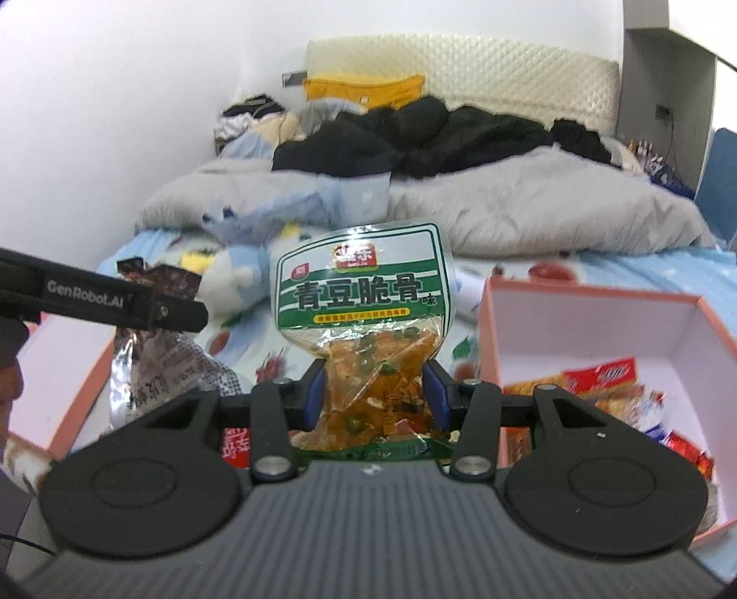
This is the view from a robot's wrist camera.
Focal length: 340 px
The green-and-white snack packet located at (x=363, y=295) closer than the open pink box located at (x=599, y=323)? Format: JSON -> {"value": true}
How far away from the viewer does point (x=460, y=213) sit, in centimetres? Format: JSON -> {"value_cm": 61.3}
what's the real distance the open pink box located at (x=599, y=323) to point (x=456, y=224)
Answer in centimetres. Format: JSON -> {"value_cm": 31.1}
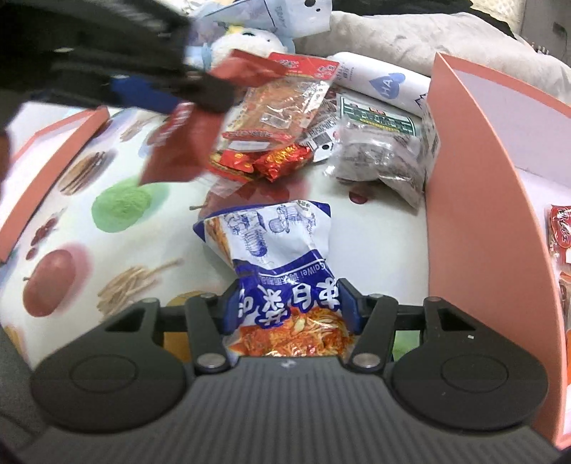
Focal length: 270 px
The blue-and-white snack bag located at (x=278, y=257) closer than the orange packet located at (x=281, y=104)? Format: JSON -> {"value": true}
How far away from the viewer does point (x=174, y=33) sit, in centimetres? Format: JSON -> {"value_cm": 6.4}
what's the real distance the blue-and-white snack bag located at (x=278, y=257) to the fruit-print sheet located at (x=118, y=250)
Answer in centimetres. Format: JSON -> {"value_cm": 17.0}
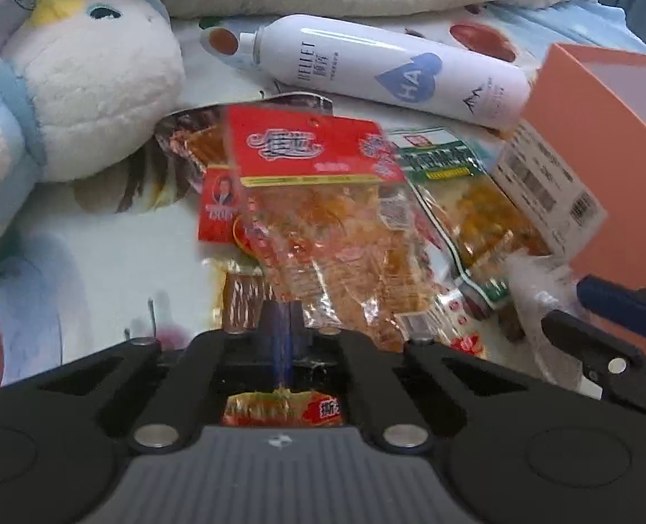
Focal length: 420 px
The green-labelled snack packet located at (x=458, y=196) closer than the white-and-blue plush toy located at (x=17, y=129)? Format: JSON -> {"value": false}
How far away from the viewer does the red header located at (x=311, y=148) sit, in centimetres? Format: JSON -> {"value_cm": 21.8}
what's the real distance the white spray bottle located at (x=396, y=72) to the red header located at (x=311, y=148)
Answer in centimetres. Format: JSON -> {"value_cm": 12.1}
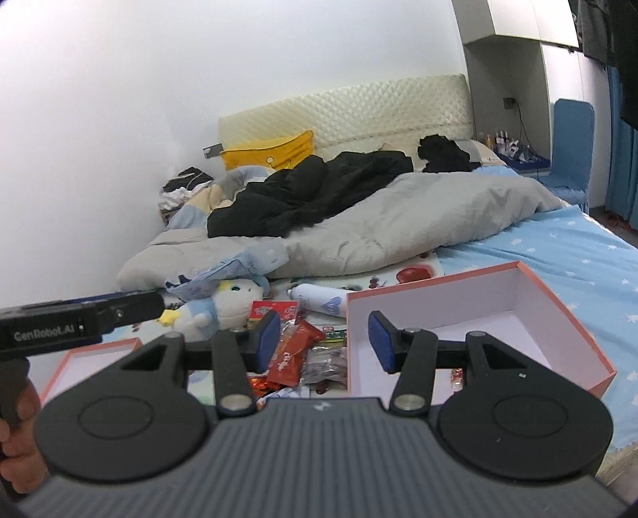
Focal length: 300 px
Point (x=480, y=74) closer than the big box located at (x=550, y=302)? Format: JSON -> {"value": false}
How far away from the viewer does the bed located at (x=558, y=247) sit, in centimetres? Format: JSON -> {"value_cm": 62.3}
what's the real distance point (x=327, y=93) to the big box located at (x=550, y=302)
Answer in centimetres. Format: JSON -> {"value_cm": 187.5}
